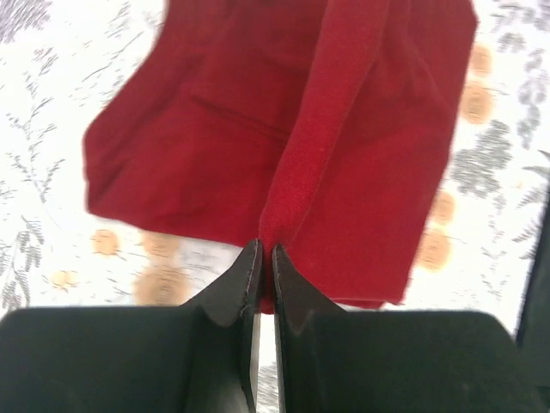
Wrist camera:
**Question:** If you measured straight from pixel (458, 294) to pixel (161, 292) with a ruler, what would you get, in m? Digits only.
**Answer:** 0.266

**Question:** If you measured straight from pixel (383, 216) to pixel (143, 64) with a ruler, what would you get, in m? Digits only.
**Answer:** 0.218

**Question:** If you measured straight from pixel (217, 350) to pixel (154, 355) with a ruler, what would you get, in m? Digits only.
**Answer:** 0.018

